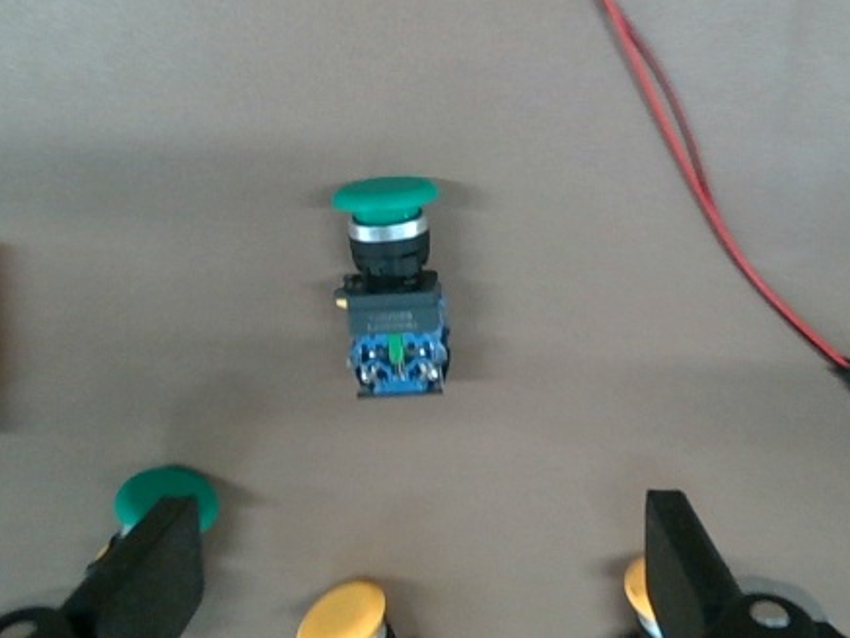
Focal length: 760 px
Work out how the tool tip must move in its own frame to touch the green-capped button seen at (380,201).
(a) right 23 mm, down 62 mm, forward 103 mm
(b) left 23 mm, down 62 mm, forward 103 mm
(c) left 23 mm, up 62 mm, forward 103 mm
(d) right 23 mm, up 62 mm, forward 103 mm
(c)

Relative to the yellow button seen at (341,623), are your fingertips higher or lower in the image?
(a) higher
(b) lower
(a)

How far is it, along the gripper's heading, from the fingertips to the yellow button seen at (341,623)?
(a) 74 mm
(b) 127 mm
(b)

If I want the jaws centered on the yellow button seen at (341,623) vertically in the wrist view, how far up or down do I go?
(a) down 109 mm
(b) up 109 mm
(a)

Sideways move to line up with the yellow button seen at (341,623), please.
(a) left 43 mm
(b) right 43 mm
(a)

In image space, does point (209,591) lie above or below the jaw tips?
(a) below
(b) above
(a)

